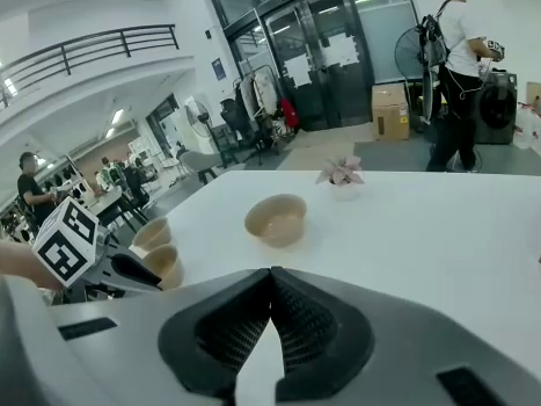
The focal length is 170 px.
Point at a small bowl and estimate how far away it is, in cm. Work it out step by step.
Position in the image: (275, 220)
Opposite edges: (246, 215), (302, 224)
Size in the image = sqrt((302 - 246)**2 + (224 - 215)**2) = 57 px
Physical size ~ 10.9 cm
Depth = focal length * physical size / size in the image = 170 * 10.9 / 57 = 32.5 cm
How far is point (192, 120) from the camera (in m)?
4.036
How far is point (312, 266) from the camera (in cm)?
24.8
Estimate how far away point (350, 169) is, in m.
0.315
